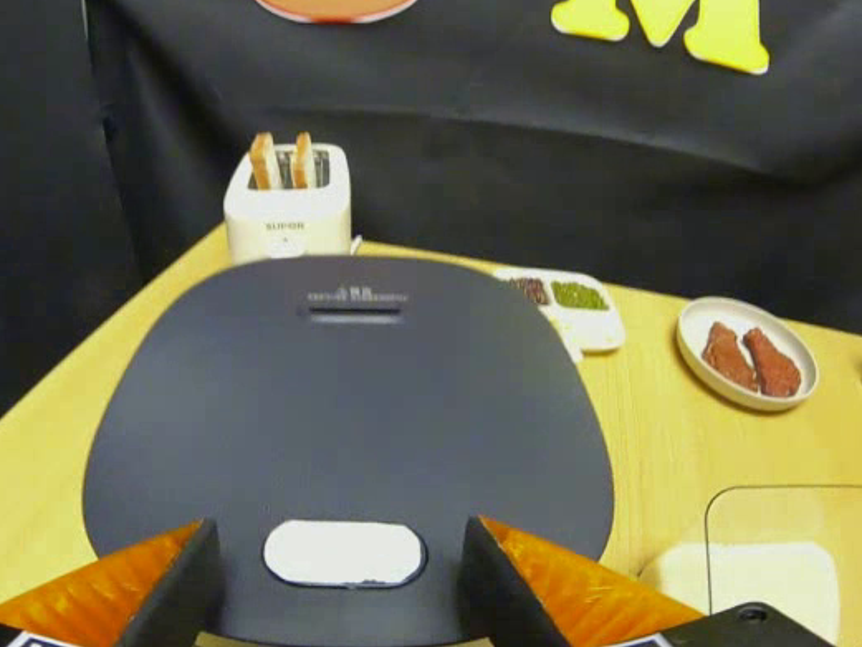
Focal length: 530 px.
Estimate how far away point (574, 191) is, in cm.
68.9
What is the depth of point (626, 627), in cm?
8.0
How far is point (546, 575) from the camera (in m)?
0.109
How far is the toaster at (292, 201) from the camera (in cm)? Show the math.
Physical size ≈ 11.4 cm
Endpoints: (224, 208), (349, 196)
Size in the image = √((349 - 224)² + (208 - 196)²) = 126 px
Distance = focal length × physical size / size in the image = 530 × 11.4 / 126 = 48.0 cm
